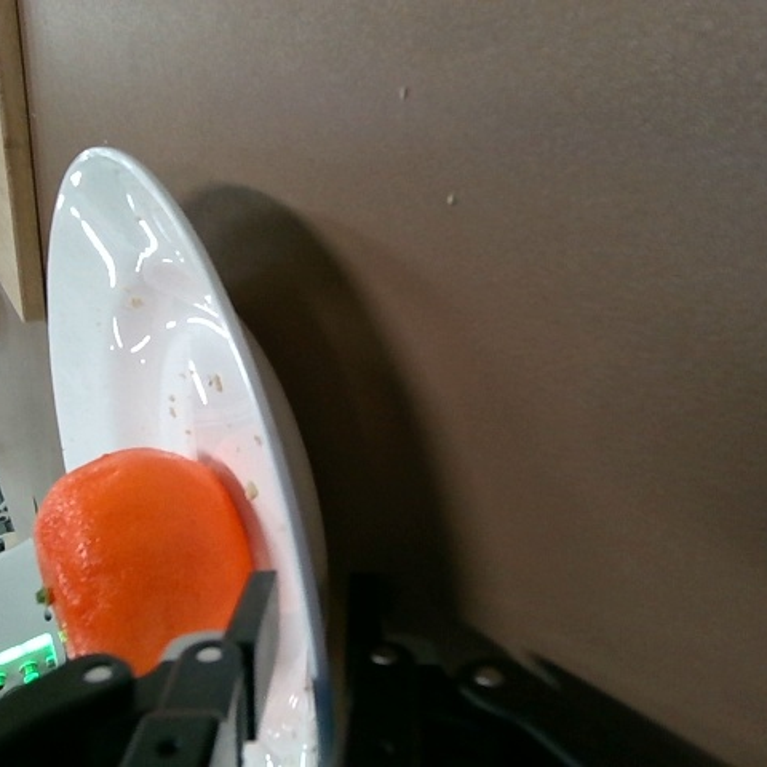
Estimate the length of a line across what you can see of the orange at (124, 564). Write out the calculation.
Actual size ≈ 5.9 cm
Endpoints: (46, 591), (241, 524)
Size in the image = √((241 - 46)² + (591 - 524)²) = 206 px
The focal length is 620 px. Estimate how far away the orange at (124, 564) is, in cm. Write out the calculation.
Distance from the camera = focal length · actual size / size in the image = 620 · 5.9 / 206 = 17.8 cm
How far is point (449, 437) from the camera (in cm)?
12.3
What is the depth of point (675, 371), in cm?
8.4
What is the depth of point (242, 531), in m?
0.190
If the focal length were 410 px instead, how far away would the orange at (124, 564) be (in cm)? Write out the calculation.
Distance from the camera = focal length · actual size / size in the image = 410 · 5.9 / 206 = 11.7 cm
